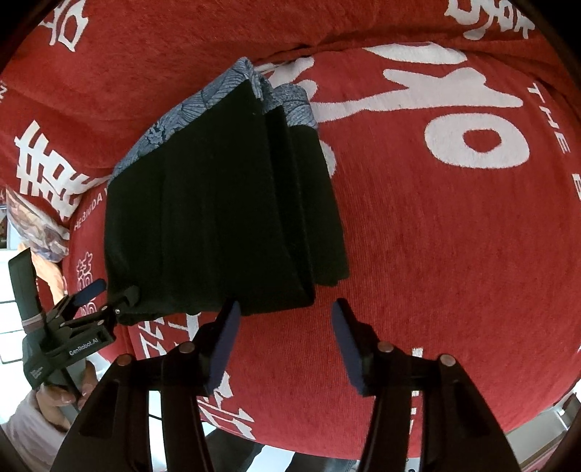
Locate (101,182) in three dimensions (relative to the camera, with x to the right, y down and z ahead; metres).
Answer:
(-0.438, -0.155, 0.378)

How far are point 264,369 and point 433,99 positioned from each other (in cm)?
29.7

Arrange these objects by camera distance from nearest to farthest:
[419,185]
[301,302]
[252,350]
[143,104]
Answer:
1. [301,302]
2. [419,185]
3. [252,350]
4. [143,104]

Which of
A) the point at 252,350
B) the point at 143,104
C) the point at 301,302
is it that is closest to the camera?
the point at 301,302

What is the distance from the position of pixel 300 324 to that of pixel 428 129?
196 millimetres

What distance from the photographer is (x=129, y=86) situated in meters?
0.177

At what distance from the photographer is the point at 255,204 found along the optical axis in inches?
5.31

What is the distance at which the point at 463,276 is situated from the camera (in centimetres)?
12.4

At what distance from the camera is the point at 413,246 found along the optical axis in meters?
0.142

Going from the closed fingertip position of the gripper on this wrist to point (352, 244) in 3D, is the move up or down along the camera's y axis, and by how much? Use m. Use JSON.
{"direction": "up", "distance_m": 0.039}

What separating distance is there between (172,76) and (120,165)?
127 mm

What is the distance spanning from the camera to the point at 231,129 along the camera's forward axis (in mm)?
141

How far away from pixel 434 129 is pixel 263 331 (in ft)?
0.755

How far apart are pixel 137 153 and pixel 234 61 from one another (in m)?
0.154

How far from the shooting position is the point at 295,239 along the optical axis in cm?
12.8

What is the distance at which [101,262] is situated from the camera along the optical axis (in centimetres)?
36.8

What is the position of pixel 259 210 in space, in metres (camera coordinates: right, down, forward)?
(-0.016, -0.022, 0.134)

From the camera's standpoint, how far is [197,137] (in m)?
0.155

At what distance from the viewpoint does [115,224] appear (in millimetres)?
201

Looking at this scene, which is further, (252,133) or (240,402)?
(240,402)

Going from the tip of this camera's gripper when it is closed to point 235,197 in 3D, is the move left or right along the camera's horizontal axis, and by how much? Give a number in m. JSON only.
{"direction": "left", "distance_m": 0.034}

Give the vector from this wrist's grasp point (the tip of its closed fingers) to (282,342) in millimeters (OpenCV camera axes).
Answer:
(-4, 45, 51)

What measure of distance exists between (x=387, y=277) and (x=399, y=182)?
2.84 inches

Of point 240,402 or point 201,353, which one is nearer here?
point 201,353

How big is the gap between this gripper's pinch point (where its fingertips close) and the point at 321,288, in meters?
0.048

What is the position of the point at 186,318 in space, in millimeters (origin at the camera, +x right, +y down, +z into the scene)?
(-113, 81, 228)

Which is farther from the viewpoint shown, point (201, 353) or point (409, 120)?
point (409, 120)
